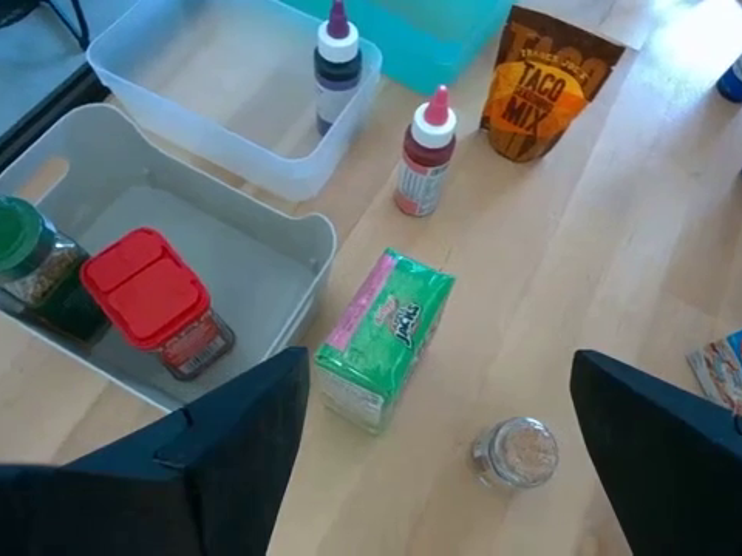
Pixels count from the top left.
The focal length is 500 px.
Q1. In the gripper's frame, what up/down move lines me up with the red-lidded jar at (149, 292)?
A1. Move the gripper 4.0 centimeters down.

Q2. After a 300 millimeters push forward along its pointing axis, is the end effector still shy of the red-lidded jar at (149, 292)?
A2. No

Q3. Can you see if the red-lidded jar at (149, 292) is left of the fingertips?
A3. Yes

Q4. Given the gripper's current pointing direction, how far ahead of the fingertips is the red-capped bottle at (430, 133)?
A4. The red-capped bottle at (430, 133) is 23.2 centimeters ahead.

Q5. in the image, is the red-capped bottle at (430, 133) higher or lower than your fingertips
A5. The red-capped bottle at (430, 133) is higher in the image.

